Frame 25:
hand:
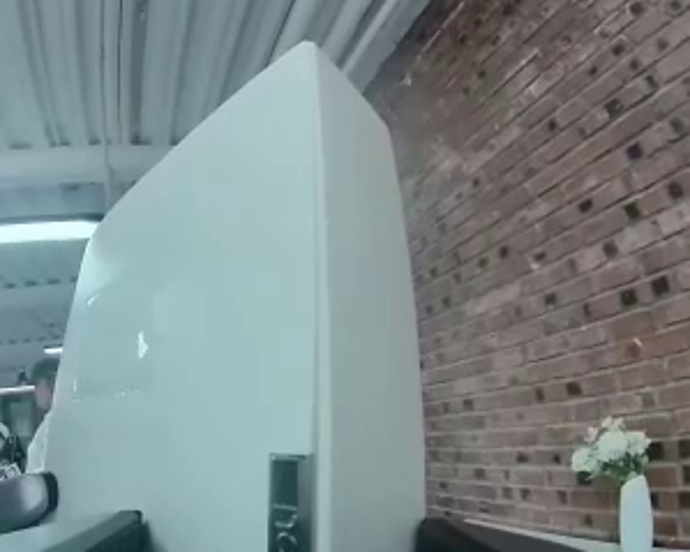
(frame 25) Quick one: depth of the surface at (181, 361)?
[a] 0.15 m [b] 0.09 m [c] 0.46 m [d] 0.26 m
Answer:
b
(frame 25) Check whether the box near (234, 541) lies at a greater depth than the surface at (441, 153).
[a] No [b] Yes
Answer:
a
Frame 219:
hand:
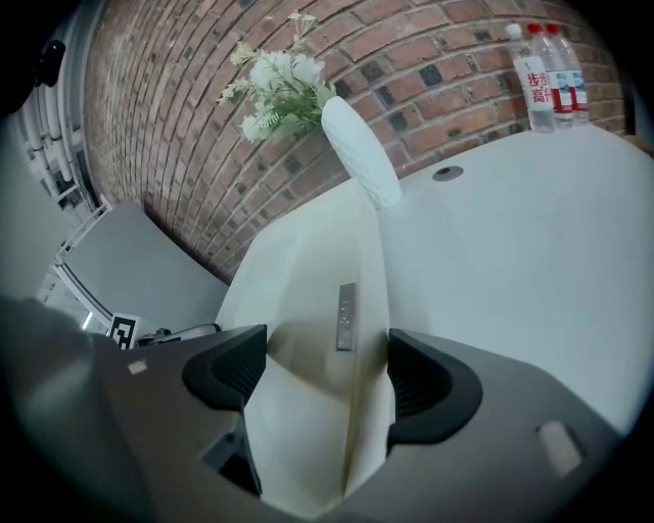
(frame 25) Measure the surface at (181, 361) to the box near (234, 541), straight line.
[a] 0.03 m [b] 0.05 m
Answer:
b
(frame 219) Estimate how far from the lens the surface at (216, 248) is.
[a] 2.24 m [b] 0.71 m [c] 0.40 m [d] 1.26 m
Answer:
b
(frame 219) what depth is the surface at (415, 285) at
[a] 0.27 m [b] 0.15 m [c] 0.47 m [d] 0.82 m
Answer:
b
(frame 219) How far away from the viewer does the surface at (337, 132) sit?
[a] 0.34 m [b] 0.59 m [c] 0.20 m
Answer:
c
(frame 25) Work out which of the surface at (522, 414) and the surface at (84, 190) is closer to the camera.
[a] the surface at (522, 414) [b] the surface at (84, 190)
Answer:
a
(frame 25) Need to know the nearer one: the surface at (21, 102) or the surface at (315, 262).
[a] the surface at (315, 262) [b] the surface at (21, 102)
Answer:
a
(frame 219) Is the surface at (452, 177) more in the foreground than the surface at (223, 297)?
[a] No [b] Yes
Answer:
b
